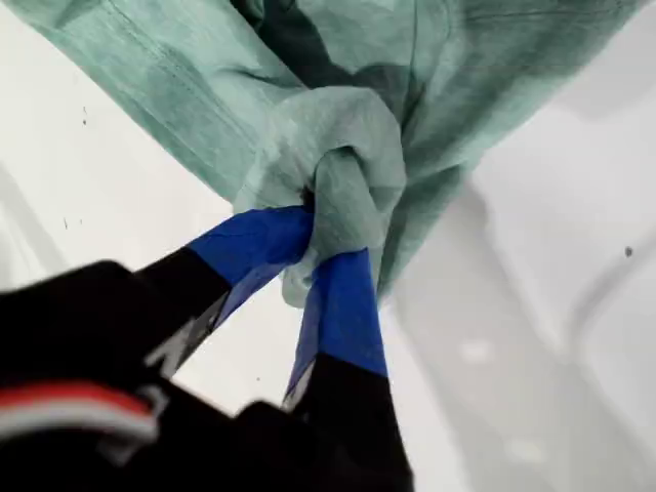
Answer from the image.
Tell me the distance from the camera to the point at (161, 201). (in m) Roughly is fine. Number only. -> 0.30
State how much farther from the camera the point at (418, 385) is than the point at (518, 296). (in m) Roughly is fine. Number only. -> 0.03
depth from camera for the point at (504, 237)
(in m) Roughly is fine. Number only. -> 0.20
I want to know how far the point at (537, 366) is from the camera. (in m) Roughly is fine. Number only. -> 0.21
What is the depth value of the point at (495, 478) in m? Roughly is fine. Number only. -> 0.23
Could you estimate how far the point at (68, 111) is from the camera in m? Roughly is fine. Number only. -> 0.33
